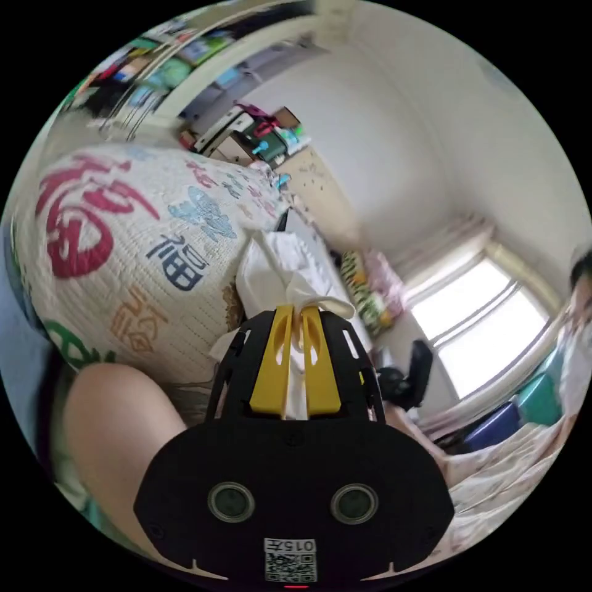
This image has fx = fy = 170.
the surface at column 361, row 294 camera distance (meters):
2.43
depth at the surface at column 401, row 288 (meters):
2.56
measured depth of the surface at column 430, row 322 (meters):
2.68
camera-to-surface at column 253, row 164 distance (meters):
1.99
